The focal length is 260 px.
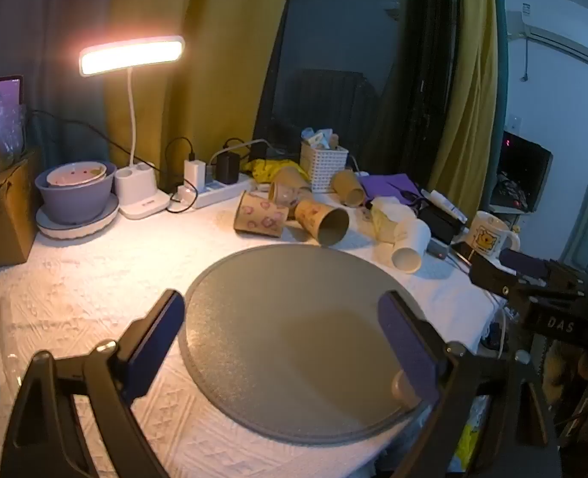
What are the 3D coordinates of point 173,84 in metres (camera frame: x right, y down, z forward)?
(-0.238, -0.307, 0.415)

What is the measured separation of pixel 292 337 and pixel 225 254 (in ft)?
0.586

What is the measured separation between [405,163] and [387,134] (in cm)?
17.2

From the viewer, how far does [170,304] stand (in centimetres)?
9.7

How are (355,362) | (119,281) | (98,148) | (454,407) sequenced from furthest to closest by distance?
(98,148) > (119,281) > (355,362) > (454,407)

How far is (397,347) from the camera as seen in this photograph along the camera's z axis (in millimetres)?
95

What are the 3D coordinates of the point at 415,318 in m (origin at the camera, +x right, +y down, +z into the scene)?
(0.047, 0.031, 0.090)

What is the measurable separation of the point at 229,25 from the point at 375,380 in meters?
0.628

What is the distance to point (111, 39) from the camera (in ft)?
0.855

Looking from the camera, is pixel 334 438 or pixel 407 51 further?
pixel 407 51

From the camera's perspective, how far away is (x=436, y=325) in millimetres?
317

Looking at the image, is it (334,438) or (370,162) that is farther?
(370,162)

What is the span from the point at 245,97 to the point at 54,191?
1.436 ft

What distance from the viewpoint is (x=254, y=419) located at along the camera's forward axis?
0.606 feet

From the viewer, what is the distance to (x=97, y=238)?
340 mm

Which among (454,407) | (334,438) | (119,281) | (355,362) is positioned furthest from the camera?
(119,281)

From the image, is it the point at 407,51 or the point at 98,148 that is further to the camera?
the point at 407,51

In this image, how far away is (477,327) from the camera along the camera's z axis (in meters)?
0.314

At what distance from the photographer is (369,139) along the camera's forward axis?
3.547 feet

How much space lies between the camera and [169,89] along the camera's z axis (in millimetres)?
403

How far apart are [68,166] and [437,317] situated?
689mm

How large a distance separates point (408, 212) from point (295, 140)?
1.443ft

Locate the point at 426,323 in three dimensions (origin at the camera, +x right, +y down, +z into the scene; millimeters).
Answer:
(50, 33, 86)
